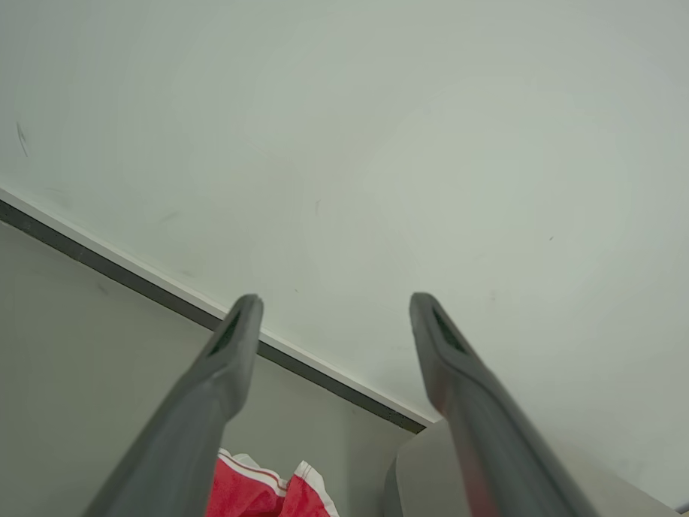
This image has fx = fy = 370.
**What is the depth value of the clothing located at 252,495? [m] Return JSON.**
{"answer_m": 0.413}

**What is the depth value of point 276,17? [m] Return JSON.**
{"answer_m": 0.536}

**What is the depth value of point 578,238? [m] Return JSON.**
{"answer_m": 0.740}

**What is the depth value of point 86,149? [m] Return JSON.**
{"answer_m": 0.598}

